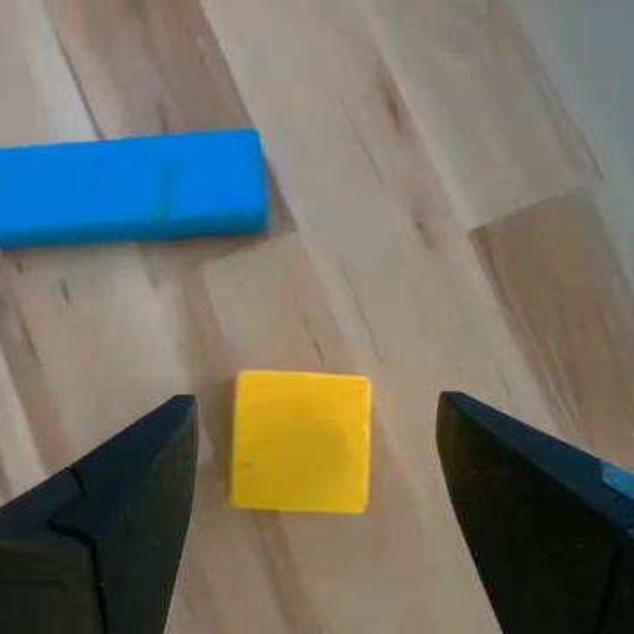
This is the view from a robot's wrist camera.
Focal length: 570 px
If we cropped this photo down to only its left half, would the blue bar still be in it?
yes
In the camera image, which way does the gripper travel when it goes straight from the yellow cube near (298, 442) over to the blue bar: right or left?
left
If a level laser beam moves upward across the image from its bottom, which of the blue bar or the yellow cube near (298, 442) does it cross first?
the yellow cube
